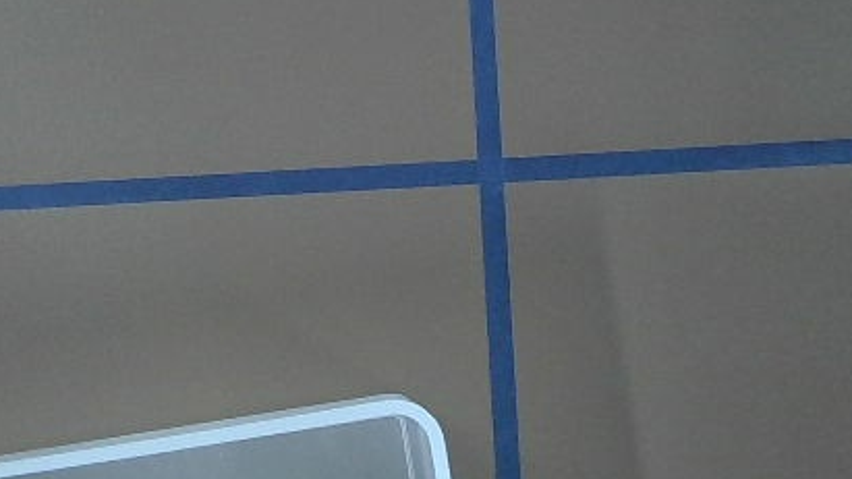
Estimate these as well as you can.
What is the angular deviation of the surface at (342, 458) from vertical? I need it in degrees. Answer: 90 degrees
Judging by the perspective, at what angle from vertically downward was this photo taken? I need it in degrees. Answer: 3 degrees
